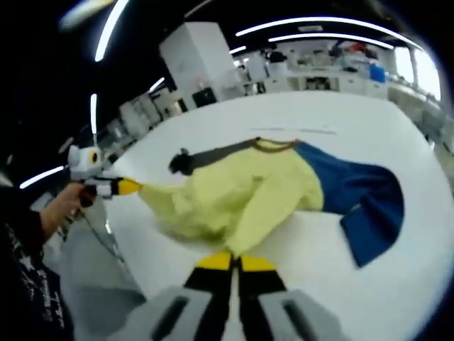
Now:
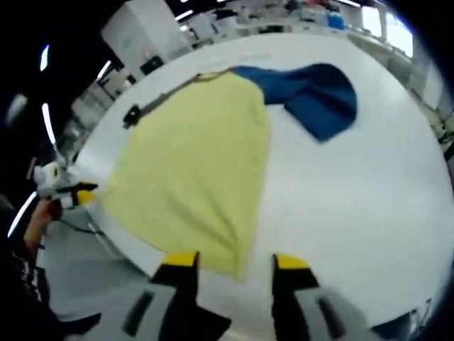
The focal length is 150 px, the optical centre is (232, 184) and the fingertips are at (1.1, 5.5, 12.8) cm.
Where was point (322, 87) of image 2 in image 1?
[378, 201]
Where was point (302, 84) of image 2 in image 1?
[361, 194]
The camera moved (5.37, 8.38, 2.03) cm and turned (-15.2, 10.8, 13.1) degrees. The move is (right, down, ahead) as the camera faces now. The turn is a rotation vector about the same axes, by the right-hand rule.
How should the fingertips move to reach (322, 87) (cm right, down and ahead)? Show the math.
In image 1: (378, 201)
Lens distortion: too large to triangulate
Depth by eye ≈ 16.9 cm
Right of the camera ≈ 14.4 cm
Down from the camera ≈ -15.5 cm
Offset = (right, down, depth) - fingertips = (14.4, -15.5, 16.9) - (1.1, 5.5, 12.8) = (13.3, -21.0, 4.1) cm
Between the fingers? no
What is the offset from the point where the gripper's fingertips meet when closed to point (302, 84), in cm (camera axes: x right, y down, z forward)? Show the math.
In image 1: (361, 194)
Lens distortion: too large to triangulate
Depth by eye ≈ 18.3 cm
Right of the camera ≈ 11.4 cm
Down from the camera ≈ -16.2 cm
Offset = (right, down, depth) - fingertips = (11.4, -16.2, 18.3) - (1.1, 5.5, 12.8) = (10.3, -21.7, 5.5) cm
Between the fingers? no
